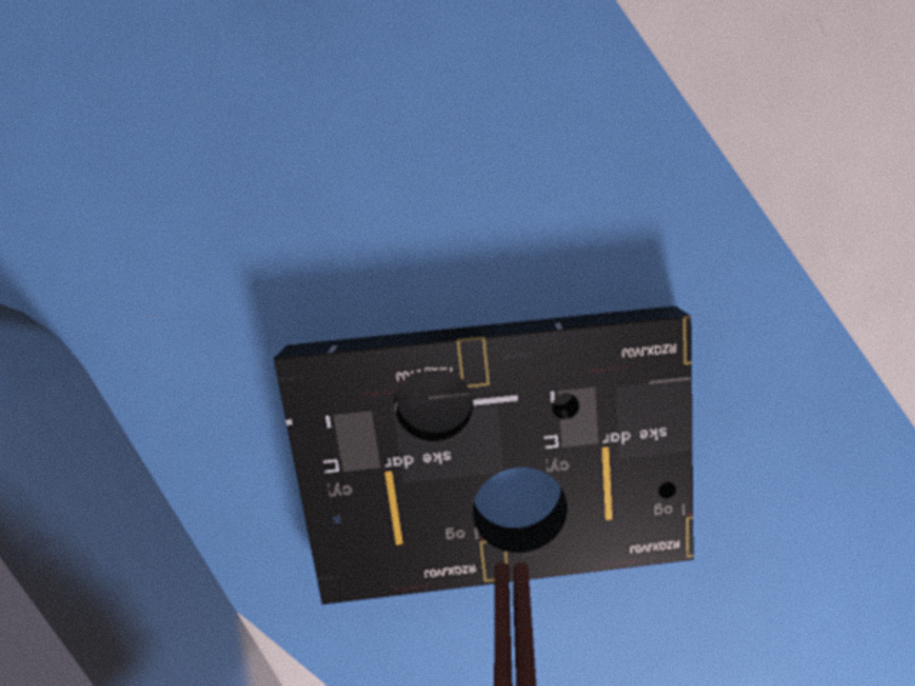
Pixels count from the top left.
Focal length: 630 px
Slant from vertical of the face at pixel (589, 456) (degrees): 90
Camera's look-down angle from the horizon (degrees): 75
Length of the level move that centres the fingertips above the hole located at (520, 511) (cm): 2
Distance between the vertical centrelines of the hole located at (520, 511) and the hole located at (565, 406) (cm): 4
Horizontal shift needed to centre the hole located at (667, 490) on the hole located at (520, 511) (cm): 5
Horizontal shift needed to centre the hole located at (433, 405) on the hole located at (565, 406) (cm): 4
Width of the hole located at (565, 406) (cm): 1
